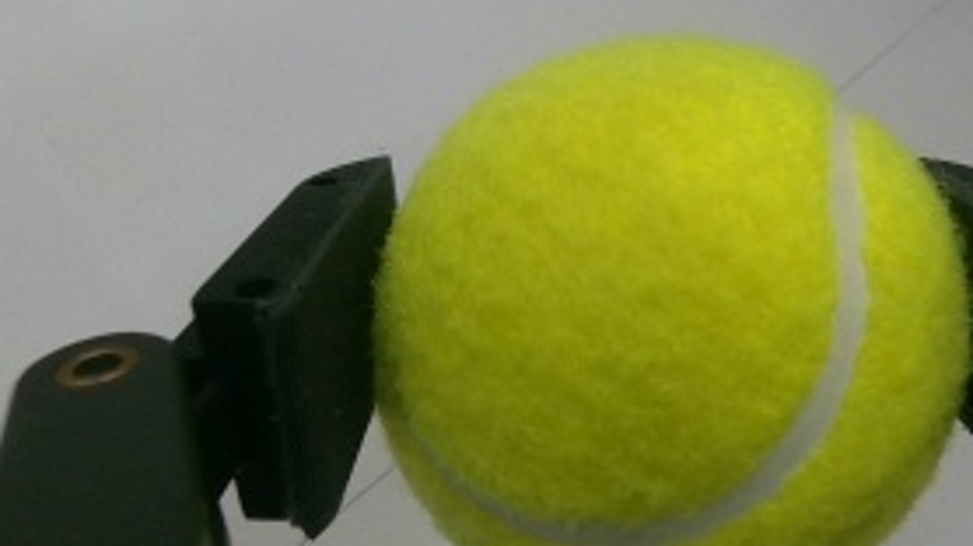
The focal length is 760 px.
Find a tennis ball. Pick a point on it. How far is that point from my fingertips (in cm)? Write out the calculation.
Where the fingertips would meet: pixel (635, 243), depth ≈ 10.8 cm
Tennis ball: pixel (670, 288), depth ≈ 7.1 cm
Forward = object depth - fingertip depth = 7.1 - 10.8 = -3.7 cm
Right of the fingertips ≈ 0.2 cm
Down from the fingertips ≈ 0.6 cm
Total distance = √(forward² + right² + down²) = √((-3.7)² + 0.2² + 0.6²) = 3.8 cm
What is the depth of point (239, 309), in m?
0.074
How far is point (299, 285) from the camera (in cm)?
7.8
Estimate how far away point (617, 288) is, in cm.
7.2
